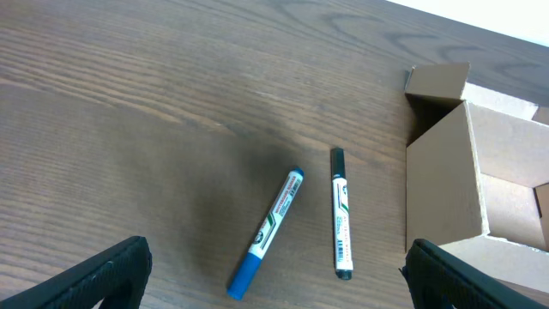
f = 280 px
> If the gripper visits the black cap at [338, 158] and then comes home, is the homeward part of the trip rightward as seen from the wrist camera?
no
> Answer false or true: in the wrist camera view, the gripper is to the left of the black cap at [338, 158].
true
